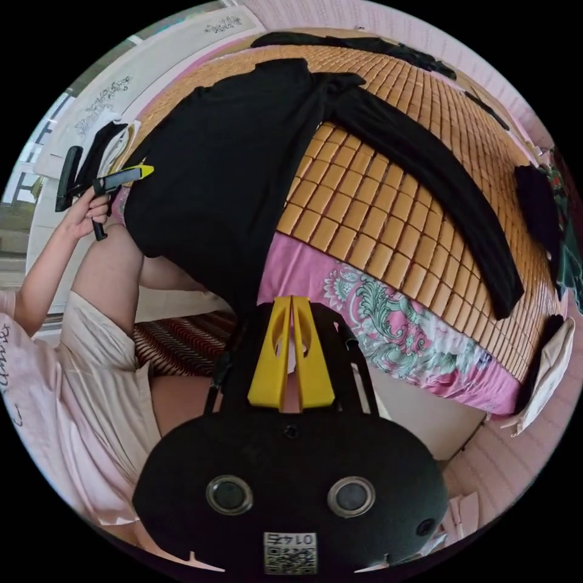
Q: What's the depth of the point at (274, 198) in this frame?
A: 281mm
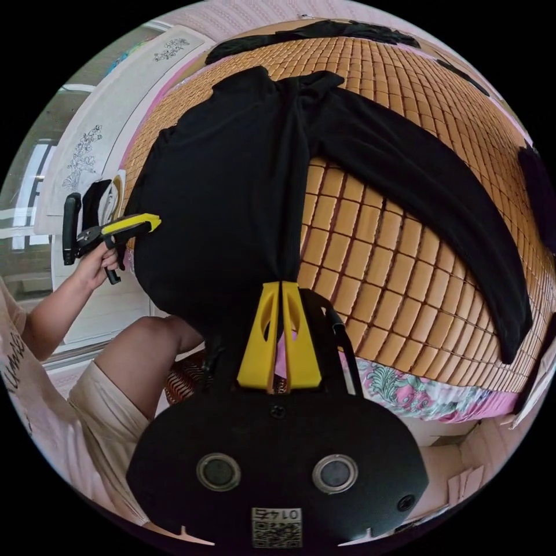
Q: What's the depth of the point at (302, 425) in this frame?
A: 39mm
